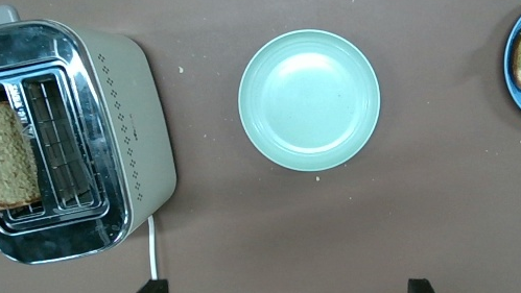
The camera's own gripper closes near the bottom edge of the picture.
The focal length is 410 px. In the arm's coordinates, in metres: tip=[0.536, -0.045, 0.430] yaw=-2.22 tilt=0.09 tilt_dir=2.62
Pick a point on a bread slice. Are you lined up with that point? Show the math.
Bread slice: pixel (6, 166)
Where the gripper would land: (305, 126)
Gap right in the image ≈ -0.298 m
Gap up in the image ≈ -0.004 m
Image right, in the arm's axes = (cos(yaw), sin(yaw)) = (cos(-2.22), sin(-2.22)) = (-0.605, -0.797)
Image up, in the arm's axes = (-sin(yaw), cos(yaw)) = (0.797, -0.605)
Move = gap right * image right + gap up * image up = -0.298 * (-0.605, -0.797) + (-0.004) * (0.797, -0.605) = (0.177, 0.240) m
Goal = tip + move = (0.536, -0.045) + (0.177, 0.240) = (0.713, 0.195) m
Length of the move = sqrt(0.177^2 + 0.240^2) = 0.298 m
Lined up (within 0.02 m)? 0.298 >= 0.02, so no
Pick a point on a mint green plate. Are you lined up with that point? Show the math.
Mint green plate: pixel (308, 94)
Where the gripper would land: (305, 126)
Gap right in the image ≈ 0.006 m
Gap up in the image ≈ 0.046 m
Image right, in the arm's axes = (cos(yaw), sin(yaw)) = (cos(-2.22), sin(-2.22)) = (-0.605, -0.797)
Image up, in the arm's axes = (-sin(yaw), cos(yaw)) = (0.797, -0.605)
Move = gap right * image right + gap up * image up = 0.006 * (-0.605, -0.797) + 0.046 * (0.797, -0.605) = (0.033, -0.033) m
Goal = tip + move = (0.536, -0.045) + (0.033, -0.033) = (0.569, -0.078) m
Length of the move = sqrt(0.033^2 + (-0.033)^2) = 0.047 m
Lined up (within 0.02 m)? 0.047 >= 0.02, so no
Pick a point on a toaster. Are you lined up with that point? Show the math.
Toaster: pixel (78, 88)
Where the gripper would land: (305, 126)
Gap right in the image ≈ -0.223 m
Gap up in the image ≈ 0.072 m
Image right, in the arm's axes = (cos(yaw), sin(yaw)) = (cos(-2.22), sin(-2.22)) = (-0.605, -0.797)
Image up, in the arm's axes = (-sin(yaw), cos(yaw)) = (0.797, -0.605)
Move = gap right * image right + gap up * image up = -0.223 * (-0.605, -0.797) + 0.072 * (0.797, -0.605) = (0.192, 0.134) m
Goal = tip + move = (0.536, -0.045) + (0.192, 0.134) = (0.728, 0.089) m
Length of the move = sqrt(0.192^2 + 0.134^2) = 0.234 m
Lined up (within 0.02 m)? 0.234 >= 0.02, so no
